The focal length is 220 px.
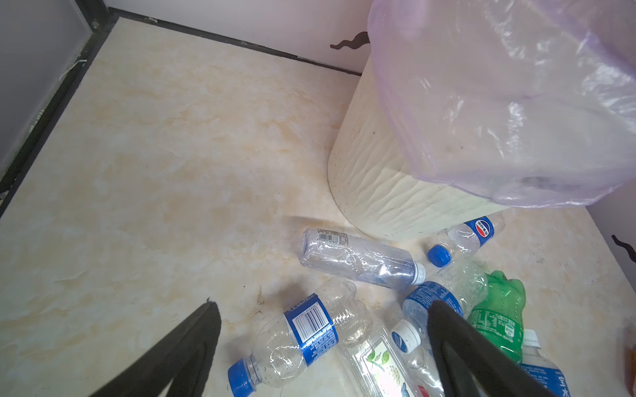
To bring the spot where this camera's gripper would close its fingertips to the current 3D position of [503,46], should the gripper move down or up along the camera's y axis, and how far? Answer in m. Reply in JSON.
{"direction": "up", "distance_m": 0.121}

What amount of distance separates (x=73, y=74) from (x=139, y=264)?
360 mm

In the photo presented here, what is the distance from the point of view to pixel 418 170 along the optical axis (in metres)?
0.18

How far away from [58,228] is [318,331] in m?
0.32

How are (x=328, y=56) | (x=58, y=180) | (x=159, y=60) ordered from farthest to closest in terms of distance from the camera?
1. (x=328, y=56)
2. (x=159, y=60)
3. (x=58, y=180)

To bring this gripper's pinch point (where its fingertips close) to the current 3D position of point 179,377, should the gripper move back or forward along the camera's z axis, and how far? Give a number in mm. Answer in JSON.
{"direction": "back", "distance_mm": 17}

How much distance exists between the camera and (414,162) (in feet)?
0.61

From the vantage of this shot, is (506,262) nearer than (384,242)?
No

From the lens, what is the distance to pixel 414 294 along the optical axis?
313mm

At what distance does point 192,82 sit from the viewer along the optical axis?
0.40 meters

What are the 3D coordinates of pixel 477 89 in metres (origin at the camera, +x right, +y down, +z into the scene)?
(0.096, -0.057, 0.136)

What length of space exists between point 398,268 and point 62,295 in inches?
15.26

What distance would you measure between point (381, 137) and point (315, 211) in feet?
0.57

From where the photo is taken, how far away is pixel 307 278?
1.035 ft

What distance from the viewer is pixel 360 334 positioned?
257 mm

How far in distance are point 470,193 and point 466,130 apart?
0.235 feet

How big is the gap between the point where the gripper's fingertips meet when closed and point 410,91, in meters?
0.15

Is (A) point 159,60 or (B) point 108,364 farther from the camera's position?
(A) point 159,60

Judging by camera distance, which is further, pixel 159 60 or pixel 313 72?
pixel 313 72

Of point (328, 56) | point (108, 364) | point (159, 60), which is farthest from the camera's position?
point (328, 56)

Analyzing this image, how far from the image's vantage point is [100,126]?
0.32 meters

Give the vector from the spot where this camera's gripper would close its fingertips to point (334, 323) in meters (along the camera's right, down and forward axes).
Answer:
(0.015, 0.091, 0.157)

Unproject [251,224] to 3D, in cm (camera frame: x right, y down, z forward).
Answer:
(-10.1, 4.8, 32.3)

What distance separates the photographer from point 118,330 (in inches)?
9.33

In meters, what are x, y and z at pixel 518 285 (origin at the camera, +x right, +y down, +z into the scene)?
(0.307, 0.141, 0.346)

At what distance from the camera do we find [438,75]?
0.15 m

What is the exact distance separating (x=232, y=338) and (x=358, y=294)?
17.5 cm
